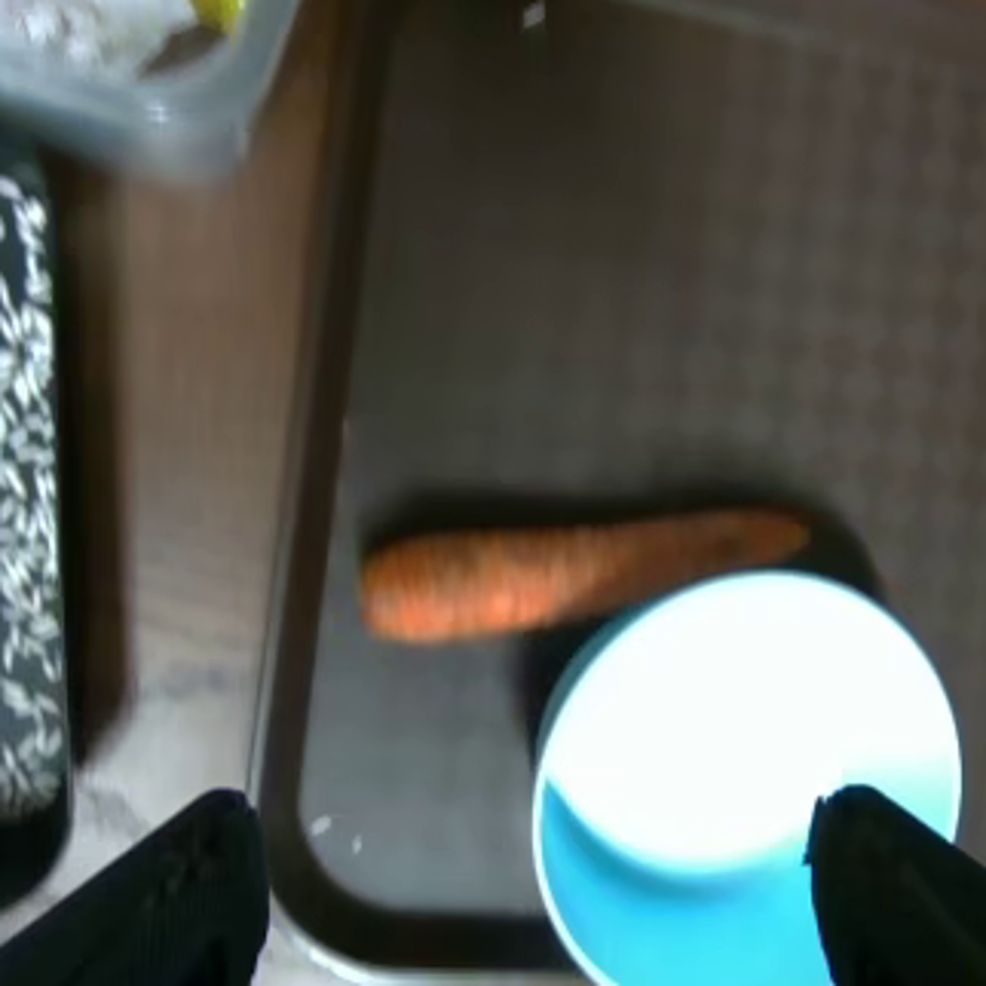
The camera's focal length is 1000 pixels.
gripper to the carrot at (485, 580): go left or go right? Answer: Looks like left.
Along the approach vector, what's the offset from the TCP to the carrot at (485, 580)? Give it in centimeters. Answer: Estimated 15.1 cm.
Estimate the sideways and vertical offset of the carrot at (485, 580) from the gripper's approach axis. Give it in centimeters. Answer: To line the gripper up with the carrot at (485, 580) in its own frame, it should move 1.2 cm to the left and 6.3 cm down.
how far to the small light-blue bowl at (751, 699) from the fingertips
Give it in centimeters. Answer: 22.3 cm from the fingertips.
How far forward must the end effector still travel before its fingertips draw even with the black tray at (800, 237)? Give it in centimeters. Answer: It's 23.6 cm.
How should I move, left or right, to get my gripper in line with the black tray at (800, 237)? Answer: Hmm, right.
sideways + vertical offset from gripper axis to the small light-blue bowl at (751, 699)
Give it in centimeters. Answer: You'd move 6.8 cm to the right and 12.0 cm down.
